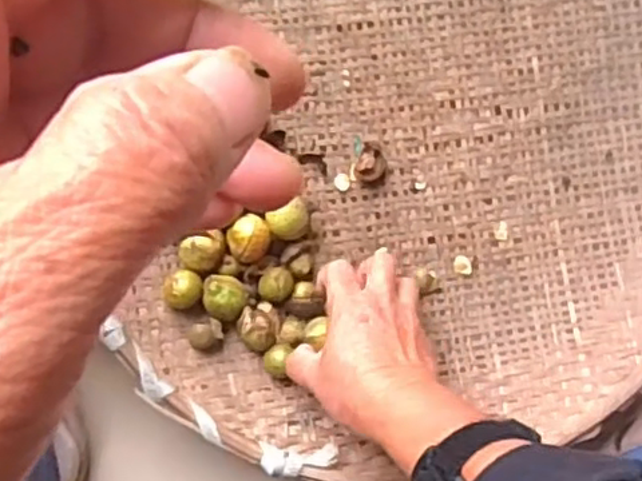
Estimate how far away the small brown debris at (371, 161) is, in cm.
58.1
